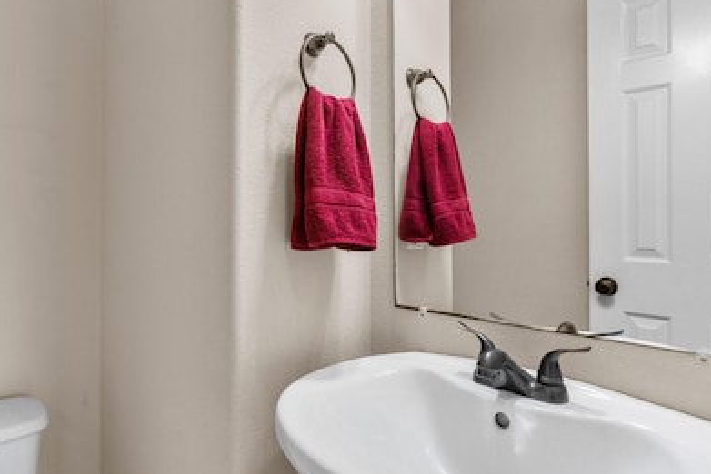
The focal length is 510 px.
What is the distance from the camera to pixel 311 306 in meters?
1.11

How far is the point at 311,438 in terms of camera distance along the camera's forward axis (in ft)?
2.34

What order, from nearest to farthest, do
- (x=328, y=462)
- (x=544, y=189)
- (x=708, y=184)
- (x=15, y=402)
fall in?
(x=328, y=462)
(x=708, y=184)
(x=544, y=189)
(x=15, y=402)

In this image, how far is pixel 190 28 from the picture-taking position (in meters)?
1.07

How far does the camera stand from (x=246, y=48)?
0.96m

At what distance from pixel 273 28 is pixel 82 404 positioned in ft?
3.99

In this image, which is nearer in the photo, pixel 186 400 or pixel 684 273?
pixel 684 273

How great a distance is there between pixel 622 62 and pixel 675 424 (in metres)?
0.57

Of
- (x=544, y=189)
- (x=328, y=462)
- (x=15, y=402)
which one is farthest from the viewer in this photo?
(x=15, y=402)

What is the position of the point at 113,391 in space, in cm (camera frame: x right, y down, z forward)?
(-71, 45, 140)

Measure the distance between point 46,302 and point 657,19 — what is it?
1.54 metres

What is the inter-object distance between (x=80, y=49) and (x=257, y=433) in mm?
1207

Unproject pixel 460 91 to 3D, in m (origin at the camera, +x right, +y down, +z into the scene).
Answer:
(0.21, -0.31, 1.10)

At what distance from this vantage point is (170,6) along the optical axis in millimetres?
1141

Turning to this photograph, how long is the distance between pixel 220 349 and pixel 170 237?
317mm

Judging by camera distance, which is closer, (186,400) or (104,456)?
(186,400)

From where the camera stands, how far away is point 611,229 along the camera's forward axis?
933 millimetres

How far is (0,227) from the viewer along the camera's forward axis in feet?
4.12

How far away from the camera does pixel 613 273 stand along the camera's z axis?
0.93 m

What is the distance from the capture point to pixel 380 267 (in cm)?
122

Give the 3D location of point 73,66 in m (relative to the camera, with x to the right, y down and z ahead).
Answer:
(-0.84, -0.51, 1.39)

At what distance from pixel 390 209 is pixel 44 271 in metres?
0.99

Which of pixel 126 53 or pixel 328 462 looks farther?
pixel 126 53
